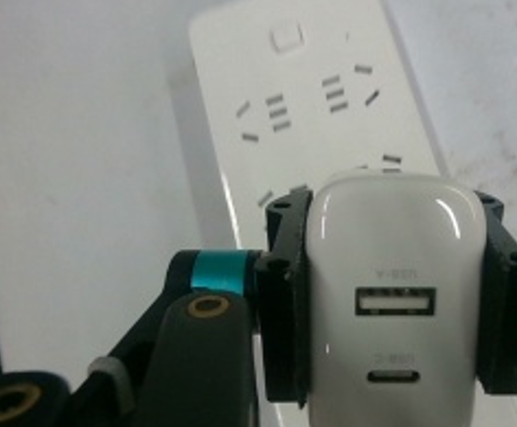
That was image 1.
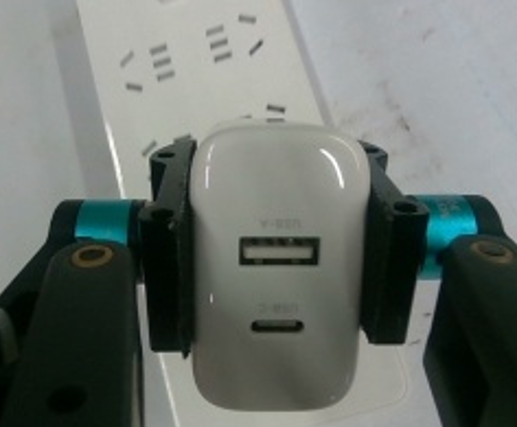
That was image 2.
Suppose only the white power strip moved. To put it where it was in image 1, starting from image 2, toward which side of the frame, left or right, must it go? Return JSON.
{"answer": "right"}
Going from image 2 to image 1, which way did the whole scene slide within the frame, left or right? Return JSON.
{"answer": "right"}
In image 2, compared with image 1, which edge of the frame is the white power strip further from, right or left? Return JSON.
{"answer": "right"}
